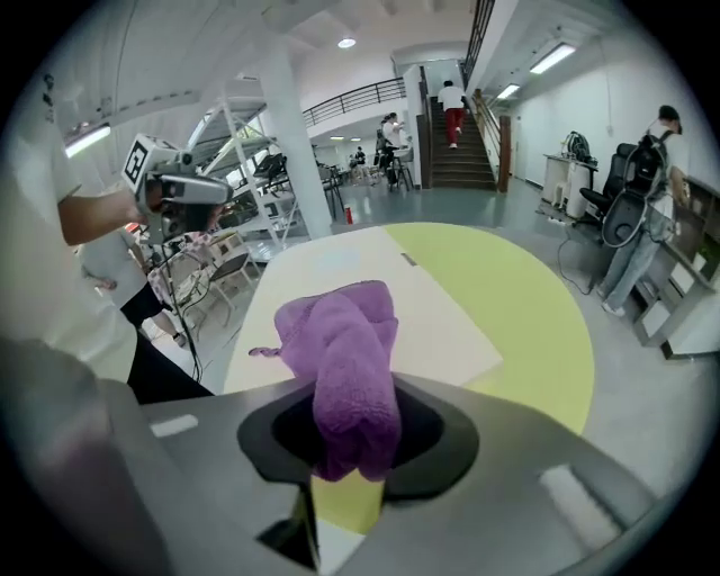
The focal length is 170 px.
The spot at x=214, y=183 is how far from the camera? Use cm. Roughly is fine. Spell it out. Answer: Sixteen centimetres
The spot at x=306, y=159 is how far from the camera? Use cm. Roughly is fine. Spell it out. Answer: One hundred forty-five centimetres
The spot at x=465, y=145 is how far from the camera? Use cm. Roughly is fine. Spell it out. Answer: Two hundred fifty-seven centimetres
